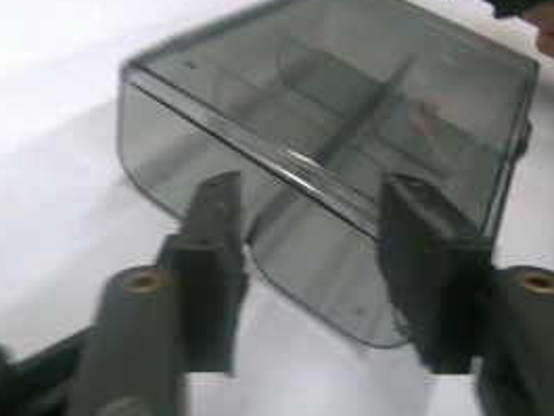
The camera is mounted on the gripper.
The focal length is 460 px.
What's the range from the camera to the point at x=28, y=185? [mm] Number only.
158

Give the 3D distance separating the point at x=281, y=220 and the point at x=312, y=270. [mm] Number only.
20

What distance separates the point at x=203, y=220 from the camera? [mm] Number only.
86

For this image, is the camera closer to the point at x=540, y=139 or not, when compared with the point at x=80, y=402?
no

